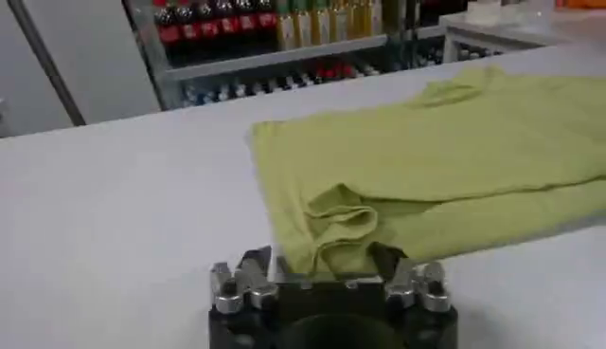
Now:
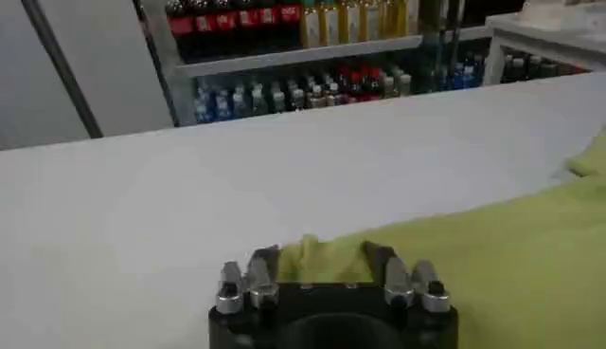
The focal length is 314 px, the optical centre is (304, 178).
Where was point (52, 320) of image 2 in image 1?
[103, 219]
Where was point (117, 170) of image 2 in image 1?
[130, 140]
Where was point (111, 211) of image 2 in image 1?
[131, 164]
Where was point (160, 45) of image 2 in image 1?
[151, 51]
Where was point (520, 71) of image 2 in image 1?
hidden
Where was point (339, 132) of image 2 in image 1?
[303, 105]
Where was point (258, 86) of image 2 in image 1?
[242, 86]
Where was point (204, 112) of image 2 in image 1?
hidden
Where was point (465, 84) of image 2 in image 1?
hidden
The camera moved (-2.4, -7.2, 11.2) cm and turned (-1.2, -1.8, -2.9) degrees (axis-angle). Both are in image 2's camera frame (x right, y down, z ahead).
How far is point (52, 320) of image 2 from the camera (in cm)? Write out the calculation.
Same point in image 1: (103, 219)
Lens distortion: small
Corrected for the turn = (103, 219) rotated by (1.2, 1.8, 2.9) degrees = (115, 202)
Shift in y = 202 - 320 = -118 px
Pixels from centre = 202 - 178 = 24 px
Depth = (focal length · move down - pixels from centre · move ahead) / shift = (314 · (-7.2) - 24 · 11.2) / (-118) = (-2260.8 - 268.8) / (-118) = -2529.6 / (-118) = 21.4 cm
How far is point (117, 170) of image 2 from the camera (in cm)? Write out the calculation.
Same point in image 1: (130, 140)
Lens distortion: small
Corrected for the turn = (130, 140) rotated by (1.2, 1.8, 2.9) degrees = (144, 126)
Shift in y = 126 - 170 = -44 px
Pixels from centre = 126 - 178 = -52 px
Depth = (focal length · move down - pixels from centre · move ahead) / shift = (314 · (-7.2) - (-52) · 11.2) / (-44) = (-2260.8 - (-582.4)) / (-44) = -1678.4 / (-44) = 38.1 cm
